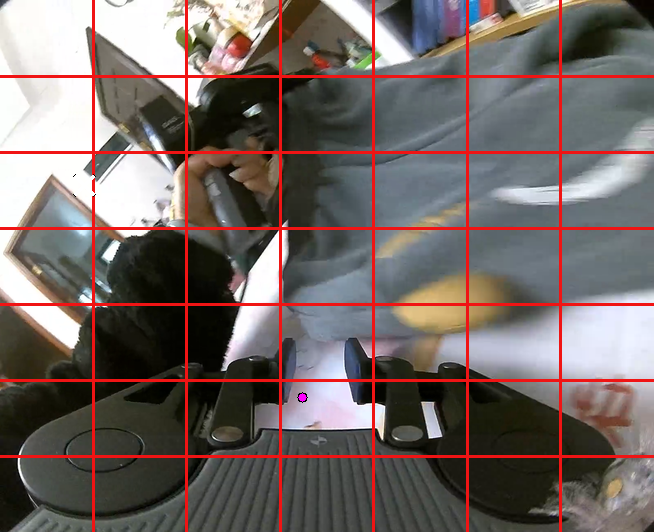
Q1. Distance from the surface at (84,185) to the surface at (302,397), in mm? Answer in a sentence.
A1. I get 2921mm.

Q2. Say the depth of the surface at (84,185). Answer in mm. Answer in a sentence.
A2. I'd estimate 2070mm.

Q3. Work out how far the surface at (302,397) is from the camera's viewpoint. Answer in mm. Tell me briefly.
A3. Approximately 193mm.

